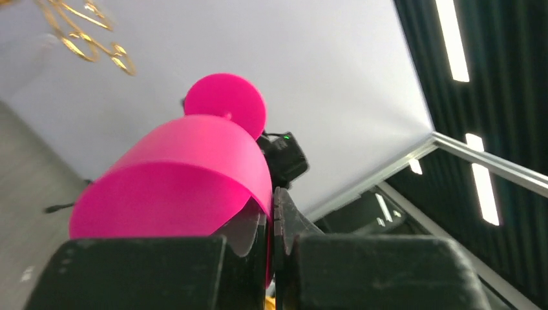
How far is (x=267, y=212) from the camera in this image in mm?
101

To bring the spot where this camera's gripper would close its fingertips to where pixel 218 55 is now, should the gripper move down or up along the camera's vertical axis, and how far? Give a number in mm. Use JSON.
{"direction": "up", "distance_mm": 266}

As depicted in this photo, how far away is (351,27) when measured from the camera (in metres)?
0.73

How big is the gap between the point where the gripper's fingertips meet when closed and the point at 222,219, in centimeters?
3.1

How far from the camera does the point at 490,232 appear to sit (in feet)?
9.38

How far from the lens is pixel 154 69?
66.7cm

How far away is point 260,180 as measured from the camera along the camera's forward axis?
11.4cm

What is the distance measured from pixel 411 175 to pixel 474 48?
218.1 cm

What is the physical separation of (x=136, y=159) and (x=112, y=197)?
3.6cm

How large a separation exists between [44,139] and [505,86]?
2.44 meters

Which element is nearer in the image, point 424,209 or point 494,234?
point 494,234

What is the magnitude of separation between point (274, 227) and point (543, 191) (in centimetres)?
77.3

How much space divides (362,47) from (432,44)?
1942 millimetres

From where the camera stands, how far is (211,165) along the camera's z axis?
9.7 centimetres

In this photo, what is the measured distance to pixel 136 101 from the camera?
681mm

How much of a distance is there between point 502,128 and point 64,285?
262.1 cm

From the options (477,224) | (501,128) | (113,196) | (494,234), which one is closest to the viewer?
(113,196)

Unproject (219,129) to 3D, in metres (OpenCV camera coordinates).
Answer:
(-0.024, -0.012, 0.123)

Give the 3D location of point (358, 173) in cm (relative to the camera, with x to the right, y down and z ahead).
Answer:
(27.0, 5.6, 88.7)

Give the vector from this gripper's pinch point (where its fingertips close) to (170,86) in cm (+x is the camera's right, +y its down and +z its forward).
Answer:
(-25.2, -19.1, 53.9)

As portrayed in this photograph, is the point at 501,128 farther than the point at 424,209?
No

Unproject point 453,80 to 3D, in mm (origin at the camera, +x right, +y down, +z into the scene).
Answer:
(1443, -607, 2224)

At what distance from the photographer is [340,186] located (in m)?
0.89

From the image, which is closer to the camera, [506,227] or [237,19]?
[237,19]

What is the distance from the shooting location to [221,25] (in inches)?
26.23

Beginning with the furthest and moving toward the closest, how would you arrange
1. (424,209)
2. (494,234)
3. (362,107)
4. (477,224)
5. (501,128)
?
1. (424,209)
2. (477,224)
3. (494,234)
4. (501,128)
5. (362,107)

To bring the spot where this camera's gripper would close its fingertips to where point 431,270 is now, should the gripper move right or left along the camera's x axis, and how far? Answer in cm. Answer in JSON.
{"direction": "right", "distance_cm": 2.1}
